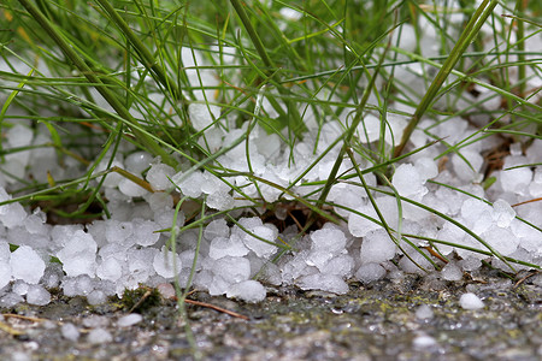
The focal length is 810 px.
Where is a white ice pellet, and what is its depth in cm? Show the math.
Location: (78, 255)
Edges: (74, 276), (83, 231)
Size in pixels = √((83 - 74)² + (276 - 231)²) = 46 px
Actual size ≈ 1.0 cm
Distance = focal length · actual size / size in pixels = 810 · 1.0 / 46 = 17.6 cm
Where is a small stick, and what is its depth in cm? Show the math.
Location: (216, 308)
Edges: (174, 297), (247, 318)
Size in pixels = √((247 - 174)² + (318 - 297)²) = 76 px
Actual size ≈ 1.5 cm
Distance = focal length · actual size / size in pixels = 810 · 1.5 / 76 = 16.0 cm
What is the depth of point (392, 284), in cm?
17.5
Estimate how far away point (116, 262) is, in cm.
17.8
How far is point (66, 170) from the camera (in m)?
0.23
